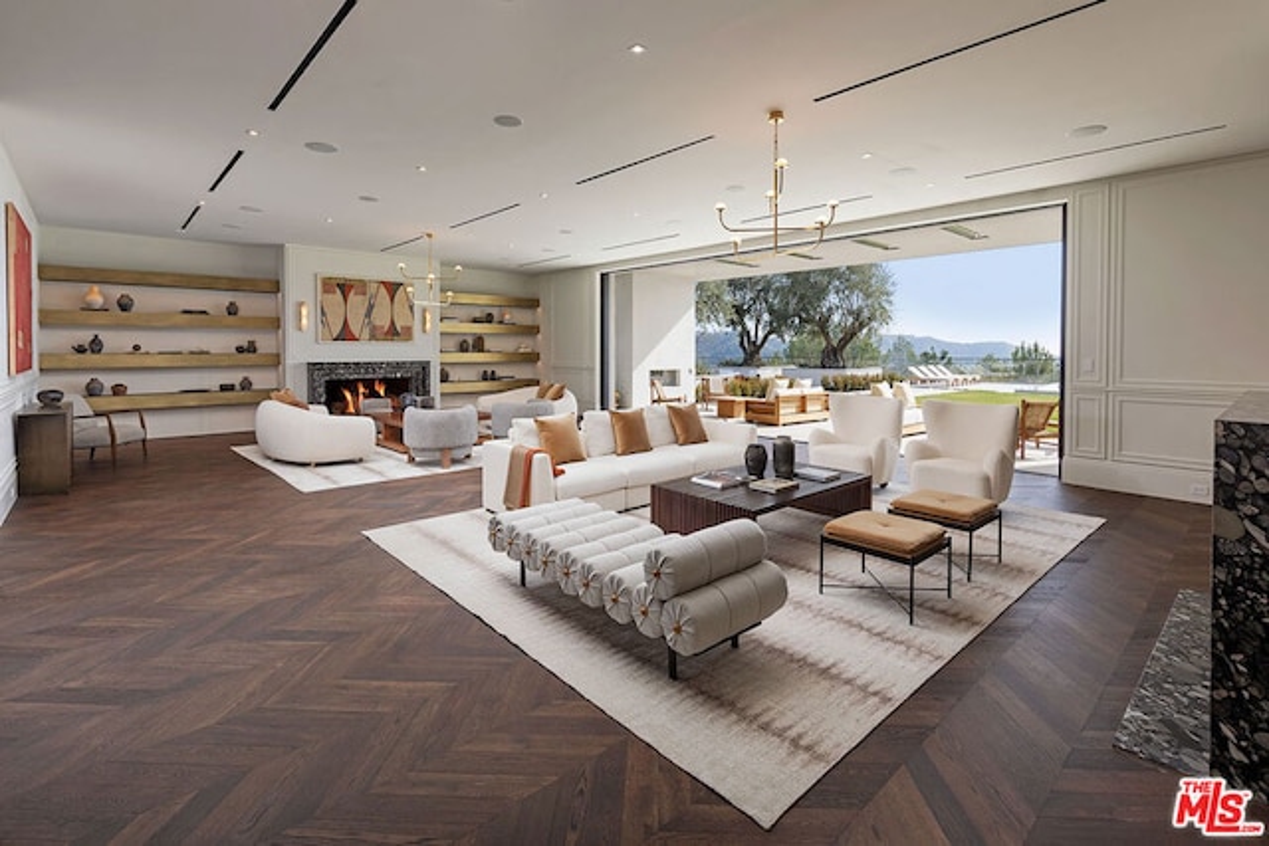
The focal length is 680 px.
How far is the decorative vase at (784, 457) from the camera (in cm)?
464.5
